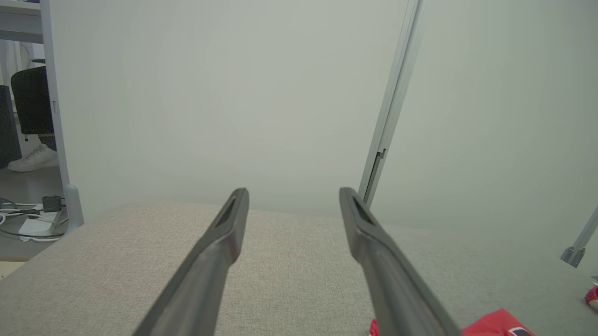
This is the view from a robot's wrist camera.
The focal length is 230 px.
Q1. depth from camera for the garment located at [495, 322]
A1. around 9.7 in

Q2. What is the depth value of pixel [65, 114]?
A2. around 25.0 in

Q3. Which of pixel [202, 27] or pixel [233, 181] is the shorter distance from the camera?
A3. pixel [202, 27]

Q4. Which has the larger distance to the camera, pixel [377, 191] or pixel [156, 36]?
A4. pixel [377, 191]

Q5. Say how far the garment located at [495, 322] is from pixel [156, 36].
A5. around 34.3 in

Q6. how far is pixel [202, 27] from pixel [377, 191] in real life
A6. around 29.4 in

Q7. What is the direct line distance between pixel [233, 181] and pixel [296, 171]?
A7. around 8.1 in

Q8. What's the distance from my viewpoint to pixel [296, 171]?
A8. around 29.8 in

